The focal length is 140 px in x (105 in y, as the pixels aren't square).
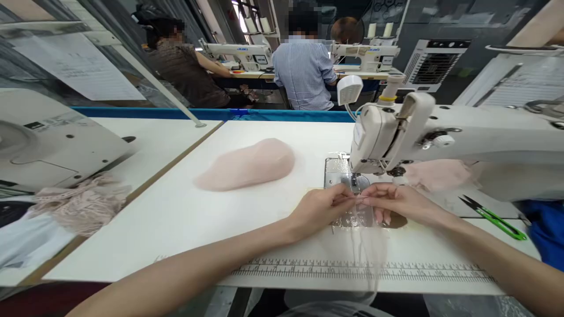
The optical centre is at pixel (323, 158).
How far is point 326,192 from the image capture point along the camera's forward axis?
0.705 ft

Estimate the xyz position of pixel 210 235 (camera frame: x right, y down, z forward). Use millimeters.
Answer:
(-224, 202, 279)

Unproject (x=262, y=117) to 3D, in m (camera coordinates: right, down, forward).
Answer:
(-0.272, -0.246, 0.628)

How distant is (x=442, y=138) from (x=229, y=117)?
2.414 ft

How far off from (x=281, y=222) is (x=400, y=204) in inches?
7.12

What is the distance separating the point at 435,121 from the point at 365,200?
183 mm

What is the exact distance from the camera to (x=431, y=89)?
1.97 m

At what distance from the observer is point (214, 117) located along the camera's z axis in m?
0.60

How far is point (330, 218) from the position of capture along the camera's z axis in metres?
0.21

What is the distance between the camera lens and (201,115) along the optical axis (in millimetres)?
600

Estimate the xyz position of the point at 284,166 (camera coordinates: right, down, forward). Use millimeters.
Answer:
(-86, 21, 311)

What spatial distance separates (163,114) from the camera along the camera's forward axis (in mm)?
433

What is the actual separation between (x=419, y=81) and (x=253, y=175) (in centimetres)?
253.0

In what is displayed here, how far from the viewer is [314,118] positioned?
0.63 meters

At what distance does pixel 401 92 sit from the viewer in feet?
0.60

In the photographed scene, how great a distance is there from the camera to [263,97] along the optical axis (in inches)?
58.06
